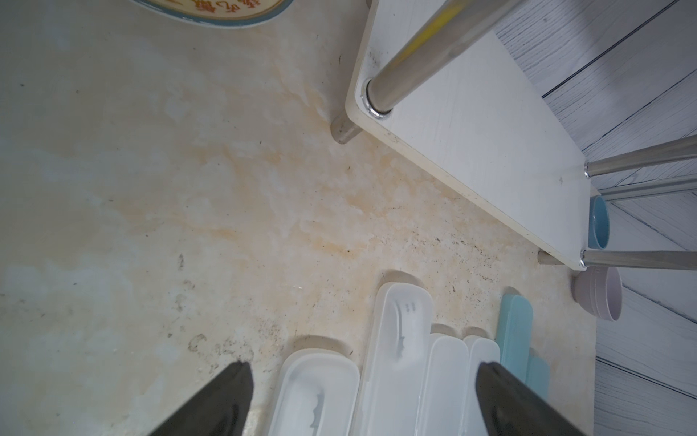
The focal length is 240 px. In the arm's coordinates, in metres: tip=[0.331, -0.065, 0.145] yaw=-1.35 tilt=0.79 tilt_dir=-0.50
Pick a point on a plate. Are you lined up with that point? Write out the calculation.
Plate: at (207, 12)
Going straight down, the gripper lands at: (270, 309)
Offset right in the image ≈ -0.055 m
Offset up in the image ≈ 0.206 m
Image right, in the arm's axes = (cos(yaw), sin(yaw)) = (cos(-1.35), sin(-1.35)) = (0.219, -0.976)
Image up, in the arm's axes = (-sin(yaw), cos(yaw)) = (0.976, 0.219)
Move = offset right × image right + offset up × image up = -0.055 × (0.219, -0.976) + 0.206 × (0.976, 0.219) = (0.189, 0.099) m
Goal = tip + move = (0.331, -0.065) + (0.189, 0.099) = (0.520, 0.034) m
Distance to move = √(0.189² + 0.099²) = 0.213 m
Lined up (within 0.02 m)? 0.213 ≥ 0.02, so no
